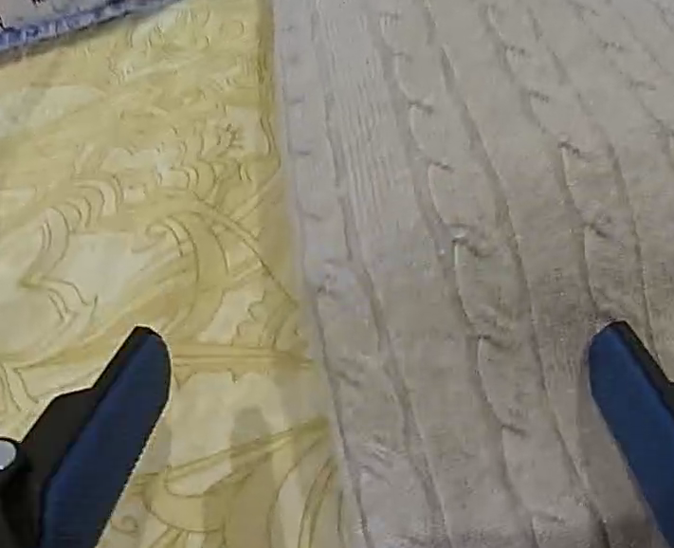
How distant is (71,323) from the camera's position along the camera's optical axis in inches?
6.76

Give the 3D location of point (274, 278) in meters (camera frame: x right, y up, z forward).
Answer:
(-0.019, -0.001, 0.172)

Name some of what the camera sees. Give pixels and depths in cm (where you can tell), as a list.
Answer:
- yellow bedspread (53,226): 19.5 cm
- beige cable-knit sweater (612,207)

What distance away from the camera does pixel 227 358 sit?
16.0 cm

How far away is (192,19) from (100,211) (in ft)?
0.366

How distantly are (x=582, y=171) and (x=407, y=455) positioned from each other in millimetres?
68

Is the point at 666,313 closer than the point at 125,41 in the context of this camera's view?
Yes

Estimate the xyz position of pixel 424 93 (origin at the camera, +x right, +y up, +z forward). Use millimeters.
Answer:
(20, 41, 129)

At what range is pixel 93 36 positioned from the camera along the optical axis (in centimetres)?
26.5

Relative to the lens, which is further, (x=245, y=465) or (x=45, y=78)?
(x=45, y=78)

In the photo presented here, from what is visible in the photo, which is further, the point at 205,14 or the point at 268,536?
the point at 205,14

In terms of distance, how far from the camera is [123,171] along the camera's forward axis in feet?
0.674

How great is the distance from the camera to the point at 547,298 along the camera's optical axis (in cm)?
11.0

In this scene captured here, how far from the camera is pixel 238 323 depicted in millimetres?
165

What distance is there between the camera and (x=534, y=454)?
10.0 centimetres

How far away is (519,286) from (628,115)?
0.172 feet

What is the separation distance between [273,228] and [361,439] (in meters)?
0.092

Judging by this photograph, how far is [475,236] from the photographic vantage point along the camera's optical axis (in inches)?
4.38
